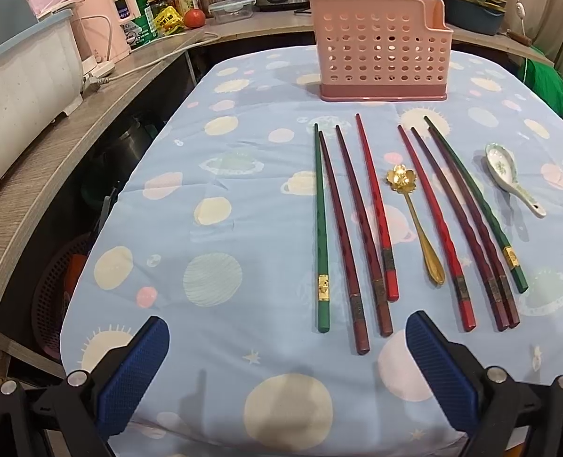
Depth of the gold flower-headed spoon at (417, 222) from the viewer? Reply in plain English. Approximately 216 millimeters.
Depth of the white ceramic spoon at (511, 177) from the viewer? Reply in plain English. Approximately 227 millimeters.
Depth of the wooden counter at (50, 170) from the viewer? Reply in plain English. Approximately 249 millimeters.
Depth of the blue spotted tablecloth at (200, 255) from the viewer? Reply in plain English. Approximately 227 millimeters.
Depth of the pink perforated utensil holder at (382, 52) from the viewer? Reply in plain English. Approximately 294 millimeters.
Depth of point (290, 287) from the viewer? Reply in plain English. Approximately 198 millimeters.
